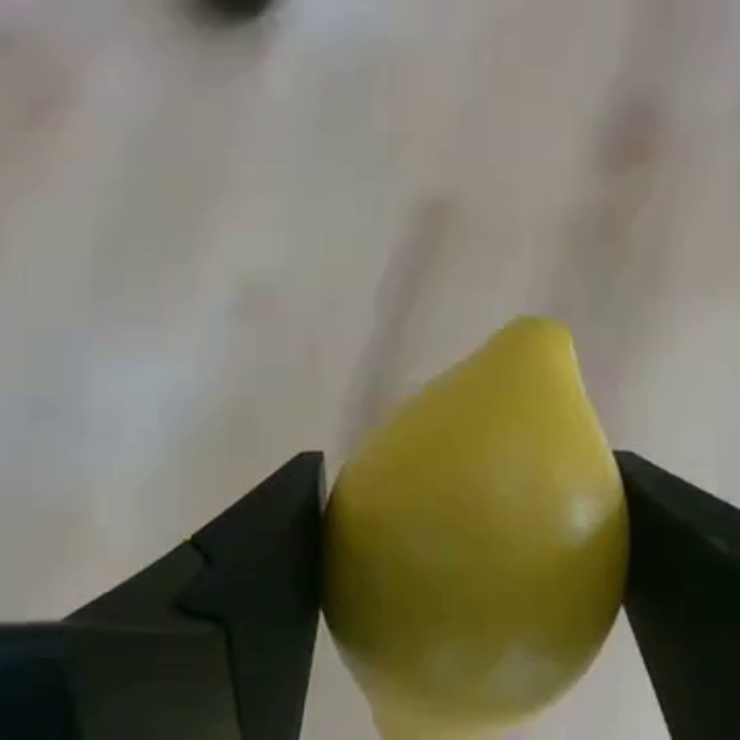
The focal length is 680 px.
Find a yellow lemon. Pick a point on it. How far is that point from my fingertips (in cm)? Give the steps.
Where the fingertips would meet: at (481, 485), depth ≈ 10.9 cm
Yellow lemon: at (477, 504), depth ≈ 8.5 cm
Ahead = object depth - fingertip depth = 8.5 - 10.9 = -2.4 cm
Right of the fingertips ≈ -0.3 cm
Down from the fingertips ≈ -0.2 cm
Straight-line distance = sqrt(ahead^2 + right^2 + down^2) = sqrt((-2.4)^2 + (-0.3)^2 + (-0.2)^2) = 2.4 cm
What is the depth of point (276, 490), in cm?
8.8
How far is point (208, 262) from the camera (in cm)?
17.0
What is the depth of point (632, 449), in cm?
20.5
